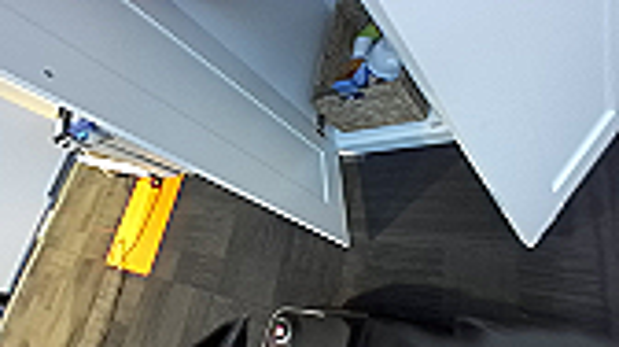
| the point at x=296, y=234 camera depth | 1.228 m |
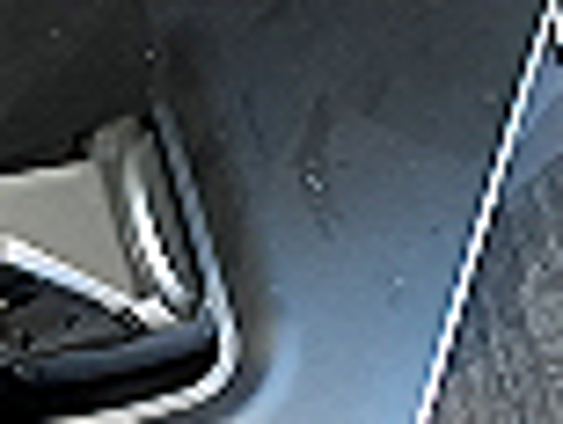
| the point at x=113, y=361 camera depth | 0.455 m |
